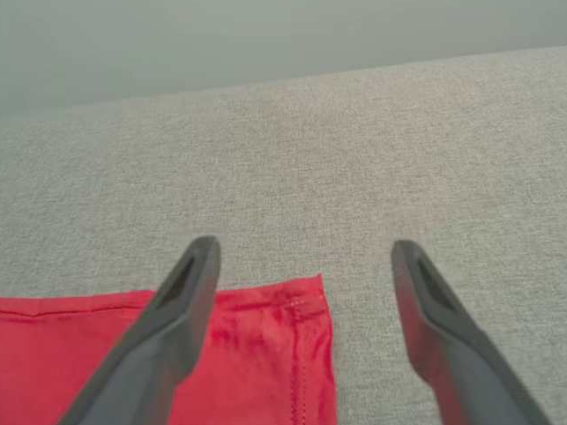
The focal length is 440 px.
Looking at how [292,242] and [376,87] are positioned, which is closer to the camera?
[292,242]

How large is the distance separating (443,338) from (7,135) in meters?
0.407

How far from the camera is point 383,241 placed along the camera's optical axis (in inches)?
8.71

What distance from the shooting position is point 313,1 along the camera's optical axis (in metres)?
0.522

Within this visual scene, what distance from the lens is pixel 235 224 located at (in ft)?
0.798

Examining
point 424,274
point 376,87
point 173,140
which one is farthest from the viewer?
point 376,87

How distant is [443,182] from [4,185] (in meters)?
0.291

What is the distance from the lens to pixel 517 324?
181 millimetres

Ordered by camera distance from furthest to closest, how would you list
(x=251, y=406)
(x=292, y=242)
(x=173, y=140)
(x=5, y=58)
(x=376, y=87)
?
(x=5, y=58) → (x=376, y=87) → (x=173, y=140) → (x=292, y=242) → (x=251, y=406)

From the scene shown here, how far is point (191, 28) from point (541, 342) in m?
0.525

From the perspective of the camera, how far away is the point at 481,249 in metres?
0.211

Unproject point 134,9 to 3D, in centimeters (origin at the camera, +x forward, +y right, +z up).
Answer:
(54.0, -18.5, 25.3)

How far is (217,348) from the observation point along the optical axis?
18.6 cm

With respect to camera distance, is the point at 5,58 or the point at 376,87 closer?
the point at 376,87

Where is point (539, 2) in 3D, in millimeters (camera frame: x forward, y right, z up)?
(511, 308, 254)

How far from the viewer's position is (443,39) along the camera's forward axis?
1.798 ft

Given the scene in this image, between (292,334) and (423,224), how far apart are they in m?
0.093

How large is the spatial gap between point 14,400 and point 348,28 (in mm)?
515

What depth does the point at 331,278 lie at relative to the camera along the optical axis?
20.8 cm

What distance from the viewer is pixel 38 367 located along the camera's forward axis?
0.190 metres

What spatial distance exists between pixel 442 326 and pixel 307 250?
0.473 ft

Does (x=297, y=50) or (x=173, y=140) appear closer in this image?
(x=173, y=140)

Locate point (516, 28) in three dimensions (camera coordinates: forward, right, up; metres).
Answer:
(0.534, 0.292, 0.230)
